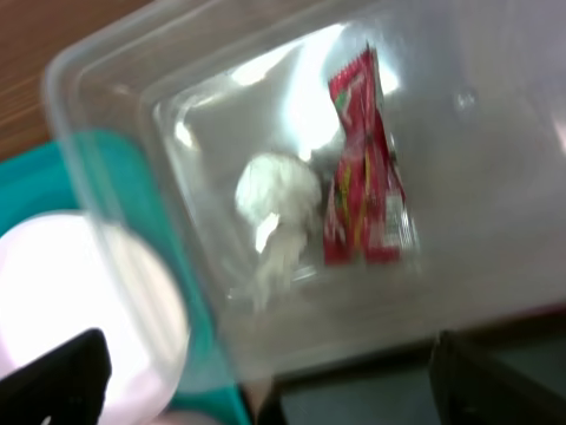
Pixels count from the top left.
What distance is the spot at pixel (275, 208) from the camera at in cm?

~25cm

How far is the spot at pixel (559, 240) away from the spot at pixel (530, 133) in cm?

~8cm

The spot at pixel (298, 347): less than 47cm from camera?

yes

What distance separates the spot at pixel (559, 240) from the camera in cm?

~26cm

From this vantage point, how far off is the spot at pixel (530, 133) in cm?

~25cm

